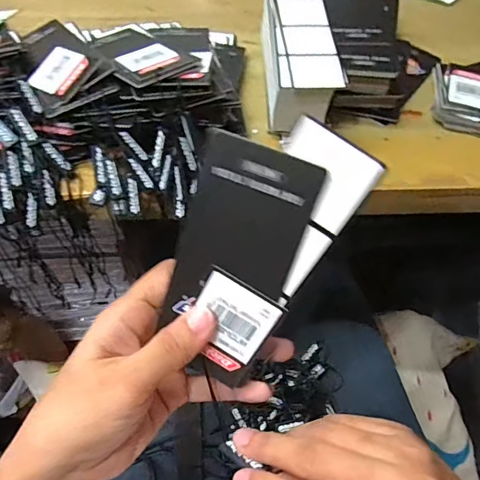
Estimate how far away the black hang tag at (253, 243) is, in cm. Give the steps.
Edges: (278, 151), (209, 374)
Real span ≈ 10.2 cm
Span in the image = √((278 − 209)² + (374 − 151)²) = 233 px
Focal length ≈ 450 px
Depth = focal length × real span / span in the image = 450 × 10.2 / 233 = 19.7 cm
